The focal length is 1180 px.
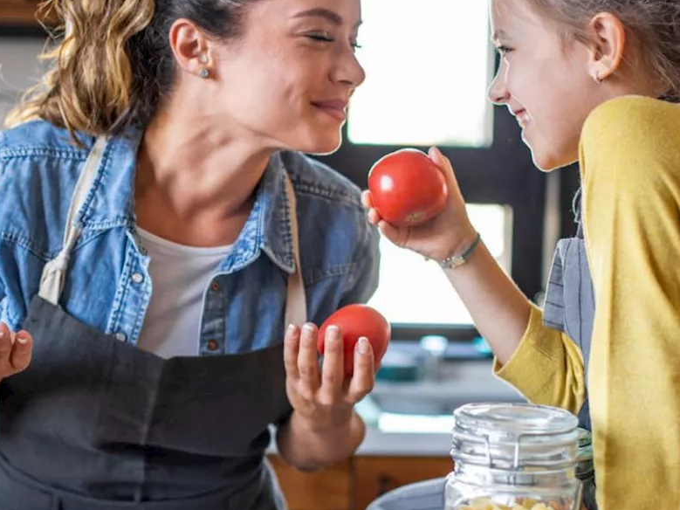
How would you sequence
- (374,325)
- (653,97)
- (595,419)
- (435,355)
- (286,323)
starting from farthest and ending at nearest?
1. (435,355)
2. (286,323)
3. (374,325)
4. (653,97)
5. (595,419)

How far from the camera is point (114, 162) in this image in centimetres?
144

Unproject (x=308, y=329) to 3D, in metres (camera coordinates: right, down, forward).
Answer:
(-0.03, 0.07, 1.16)

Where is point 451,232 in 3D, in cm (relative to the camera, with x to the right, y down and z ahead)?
(11, -2, 118)

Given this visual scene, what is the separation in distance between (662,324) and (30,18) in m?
1.87

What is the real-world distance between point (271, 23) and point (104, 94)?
248 millimetres

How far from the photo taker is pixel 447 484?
0.87m

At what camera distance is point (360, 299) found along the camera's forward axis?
5.14 ft

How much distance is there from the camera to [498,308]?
113cm

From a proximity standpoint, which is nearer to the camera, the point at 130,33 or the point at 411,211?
the point at 411,211

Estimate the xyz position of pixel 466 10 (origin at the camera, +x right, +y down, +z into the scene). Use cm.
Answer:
(29, -56, 272)

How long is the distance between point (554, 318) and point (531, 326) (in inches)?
2.2

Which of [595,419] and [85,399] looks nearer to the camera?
[595,419]

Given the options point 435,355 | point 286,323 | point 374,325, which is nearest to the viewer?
point 374,325

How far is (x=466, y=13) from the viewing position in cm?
272

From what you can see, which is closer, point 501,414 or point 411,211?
point 501,414

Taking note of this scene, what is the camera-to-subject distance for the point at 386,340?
4.19 feet

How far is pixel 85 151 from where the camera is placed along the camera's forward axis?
1.45 metres

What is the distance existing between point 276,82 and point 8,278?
39 cm

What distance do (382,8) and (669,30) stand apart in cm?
174

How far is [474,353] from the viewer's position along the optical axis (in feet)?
8.84

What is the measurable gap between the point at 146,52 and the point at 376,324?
0.48 meters

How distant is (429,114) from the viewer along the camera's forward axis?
2.74 metres
